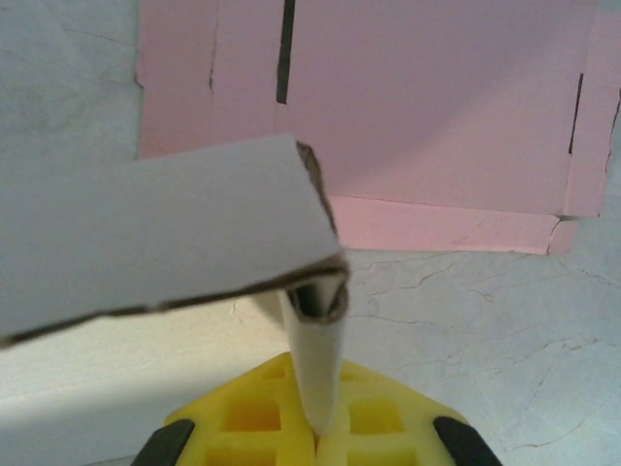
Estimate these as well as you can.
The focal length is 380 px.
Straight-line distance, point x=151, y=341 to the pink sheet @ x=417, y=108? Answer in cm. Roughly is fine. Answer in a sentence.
The 3D distance between point x=151, y=341 and the pink sheet @ x=417, y=108 comes to 19 centimetres.
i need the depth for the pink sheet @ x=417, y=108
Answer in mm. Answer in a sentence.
Looking through the camera, the pink sheet @ x=417, y=108 is about 223 millimetres away.
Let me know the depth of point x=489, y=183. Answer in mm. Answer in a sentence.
The z-distance from the camera to point x=489, y=183 is 242 millimetres.
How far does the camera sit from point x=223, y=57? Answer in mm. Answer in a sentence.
In camera coordinates, point x=223, y=57 has a depth of 183 millimetres.
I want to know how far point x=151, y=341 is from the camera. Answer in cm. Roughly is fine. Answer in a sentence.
In camera coordinates, point x=151, y=341 has a depth of 17 centimetres.
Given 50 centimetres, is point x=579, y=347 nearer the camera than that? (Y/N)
Y
